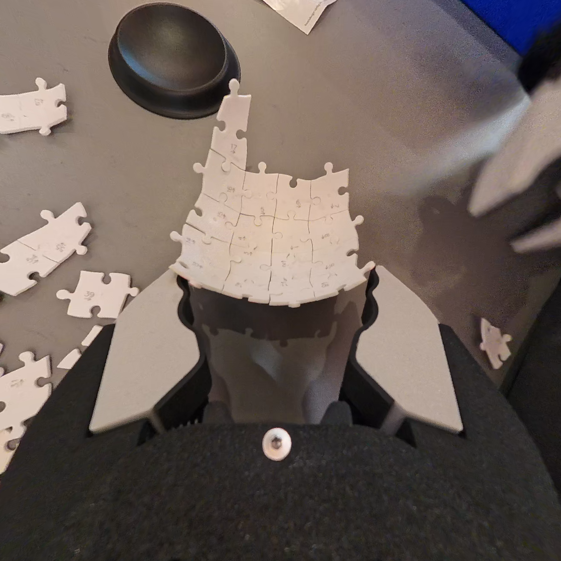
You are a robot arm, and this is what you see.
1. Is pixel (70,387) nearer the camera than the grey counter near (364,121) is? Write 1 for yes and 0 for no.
1
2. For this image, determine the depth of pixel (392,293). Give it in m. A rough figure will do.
0.10 meters, roughly.
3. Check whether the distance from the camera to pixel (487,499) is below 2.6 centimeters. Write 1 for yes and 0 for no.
0
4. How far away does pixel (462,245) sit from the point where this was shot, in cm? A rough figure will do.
20 centimeters, roughly.
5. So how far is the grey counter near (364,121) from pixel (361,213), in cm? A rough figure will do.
Roughly 8 centimeters.
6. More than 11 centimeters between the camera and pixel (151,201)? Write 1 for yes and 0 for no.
1
